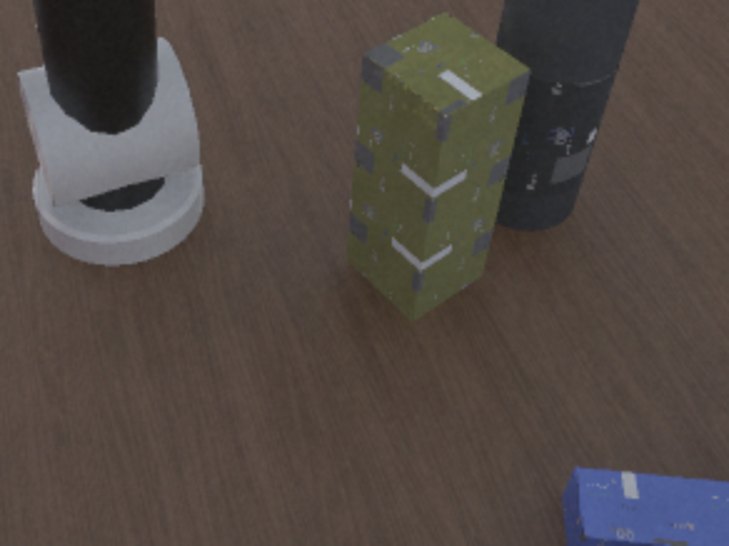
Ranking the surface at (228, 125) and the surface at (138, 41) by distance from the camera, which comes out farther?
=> surface at (228, 125)
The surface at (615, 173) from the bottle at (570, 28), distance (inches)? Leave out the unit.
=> 9.1
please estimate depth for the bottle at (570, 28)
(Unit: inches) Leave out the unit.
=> 26.4
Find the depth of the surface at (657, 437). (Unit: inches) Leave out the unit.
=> 28.3
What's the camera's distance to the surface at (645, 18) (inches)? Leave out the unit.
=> 40.0
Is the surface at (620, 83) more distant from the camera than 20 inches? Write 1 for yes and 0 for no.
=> 1
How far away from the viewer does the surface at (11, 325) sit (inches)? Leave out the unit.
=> 28.9
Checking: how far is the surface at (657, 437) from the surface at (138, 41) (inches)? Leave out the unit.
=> 17.3
